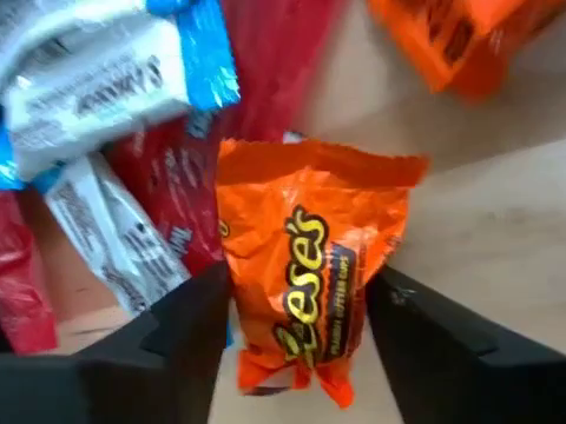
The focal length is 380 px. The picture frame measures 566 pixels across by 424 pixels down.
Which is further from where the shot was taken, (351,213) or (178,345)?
(351,213)

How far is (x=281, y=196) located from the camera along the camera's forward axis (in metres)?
0.09

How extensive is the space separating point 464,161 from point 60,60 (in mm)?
123

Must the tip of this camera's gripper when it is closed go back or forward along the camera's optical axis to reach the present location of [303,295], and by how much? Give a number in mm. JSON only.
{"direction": "back", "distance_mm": 20}

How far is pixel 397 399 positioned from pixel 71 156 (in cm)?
11.8

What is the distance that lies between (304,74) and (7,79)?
0.320 feet

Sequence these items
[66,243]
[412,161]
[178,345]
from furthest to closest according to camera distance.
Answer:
[66,243], [412,161], [178,345]

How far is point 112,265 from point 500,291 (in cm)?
12.0

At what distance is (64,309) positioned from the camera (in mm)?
151

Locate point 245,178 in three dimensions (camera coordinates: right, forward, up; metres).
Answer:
(-0.009, 0.095, 0.008)

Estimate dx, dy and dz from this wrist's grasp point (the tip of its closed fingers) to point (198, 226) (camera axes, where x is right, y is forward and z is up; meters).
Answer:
(-0.033, 0.016, 0.015)

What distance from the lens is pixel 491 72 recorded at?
92mm

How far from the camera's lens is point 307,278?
0.09 meters

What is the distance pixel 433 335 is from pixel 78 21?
123mm

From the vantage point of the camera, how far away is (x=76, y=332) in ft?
0.51

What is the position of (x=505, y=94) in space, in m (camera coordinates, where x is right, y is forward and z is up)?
(0.058, 0.102, 0.031)

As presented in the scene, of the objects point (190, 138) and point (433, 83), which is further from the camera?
point (190, 138)

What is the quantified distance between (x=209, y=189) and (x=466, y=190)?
0.08 meters

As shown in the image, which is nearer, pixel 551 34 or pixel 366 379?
pixel 551 34

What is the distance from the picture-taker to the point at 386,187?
0.09m

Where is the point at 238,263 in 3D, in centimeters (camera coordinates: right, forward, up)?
(-1.1, 9.4, -1.3)

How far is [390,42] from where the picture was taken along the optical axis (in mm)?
105

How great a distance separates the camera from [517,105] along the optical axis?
10.2 cm

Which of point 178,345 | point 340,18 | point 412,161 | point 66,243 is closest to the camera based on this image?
point 178,345

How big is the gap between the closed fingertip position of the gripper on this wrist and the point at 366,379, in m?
0.04

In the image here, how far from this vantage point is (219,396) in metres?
0.14

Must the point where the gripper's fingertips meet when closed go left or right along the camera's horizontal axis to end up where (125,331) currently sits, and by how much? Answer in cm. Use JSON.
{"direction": "left", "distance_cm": 3.3}
